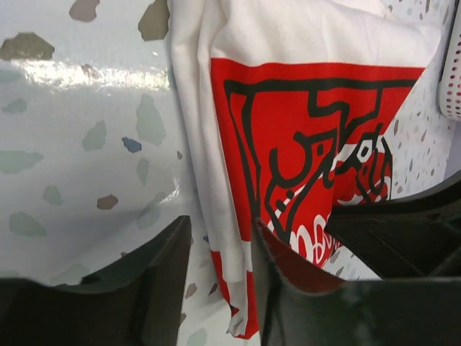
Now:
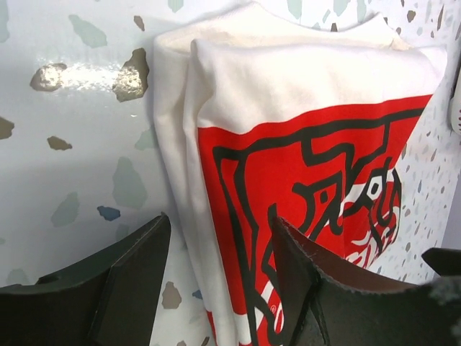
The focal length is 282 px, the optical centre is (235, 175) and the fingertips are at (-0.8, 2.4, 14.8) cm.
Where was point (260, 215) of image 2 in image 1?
[263, 156]
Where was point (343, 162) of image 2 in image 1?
[339, 120]
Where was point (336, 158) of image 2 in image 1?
[333, 114]
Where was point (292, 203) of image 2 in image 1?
[292, 150]
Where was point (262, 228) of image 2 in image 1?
[264, 168]
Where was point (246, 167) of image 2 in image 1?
[253, 105]
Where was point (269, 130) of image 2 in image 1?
[276, 71]
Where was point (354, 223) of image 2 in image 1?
[342, 182]
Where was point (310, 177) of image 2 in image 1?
[310, 129]
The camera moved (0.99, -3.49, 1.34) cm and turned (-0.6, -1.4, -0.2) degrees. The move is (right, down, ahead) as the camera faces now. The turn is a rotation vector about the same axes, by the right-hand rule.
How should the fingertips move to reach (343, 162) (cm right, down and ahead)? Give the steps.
Match in image 1: (339, 120)
Lens distortion: small
With the camera's turn undone = (339, 120) rotated by (0.6, 1.4, 0.2) degrees = (347, 117)
Disparity in y = 117 - 162 = -45 px
Pixels from centre = 117 - 175 = -58 px
Depth = (focal length · move down - pixels from centre · move ahead) / disparity = (282 · (-3.49) - (-58) · 1.34) / (-45) = (-984.18 - (-77.72)) / (-45) = -906.46 / (-45) = 20.1 cm
Right of the camera = (x - centre x) · depth / focal length = (343 - 235) · 20.1 / 282 = 7.7 cm
Down from the camera = (y - centre y) · depth / focal length = (162 - 175) · 20.1 / 282 = -0.9 cm
From the fingertips = (right, down, depth) - fingertips = (7.7, -0.9, 20.1) - (-0.8, 2.4, 14.8) = (8.5, -3.3, 5.3) cm
Would closing now pinch that exact spot? no
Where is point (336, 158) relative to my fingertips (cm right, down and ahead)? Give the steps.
Match in image 1: (333, 114)
Lens distortion: small
With the camera's turn undone = (333, 114) rotated by (0.6, 1.4, 0.2) degrees = (341, 111)
Disparity in y = 111 - 158 = -47 px
Pixels from centre = 111 - 175 = -64 px
Depth = (focal length · move down - pixels from centre · move ahead) / disparity = (282 · (-3.49) - (-64) · 1.34) / (-47) = (-984.18 - (-85.76)) / (-47) = -898.42 / (-47) = 19.1 cm
Right of the camera = (x - centre x) · depth / focal length = (336 - 235) · 19.1 / 282 = 6.8 cm
Down from the camera = (y - centre y) · depth / focal length = (158 - 175) · 19.1 / 282 = -1.2 cm
From the fingertips = (right, down, depth) - fingertips = (6.8, -1.2, 19.1) - (-0.8, 2.4, 14.8) = (7.6, -3.6, 4.3) cm
Would closing now pinch that exact spot? no
